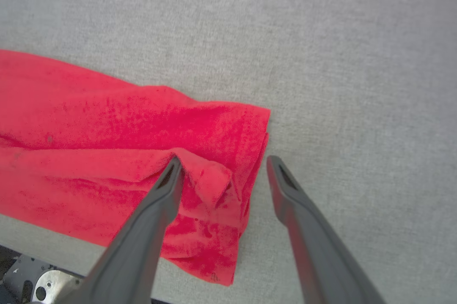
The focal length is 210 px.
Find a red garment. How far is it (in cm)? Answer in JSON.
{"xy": [70, 135], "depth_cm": 16.3}
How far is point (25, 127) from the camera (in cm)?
16.7
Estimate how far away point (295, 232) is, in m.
0.074
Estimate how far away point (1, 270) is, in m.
0.382
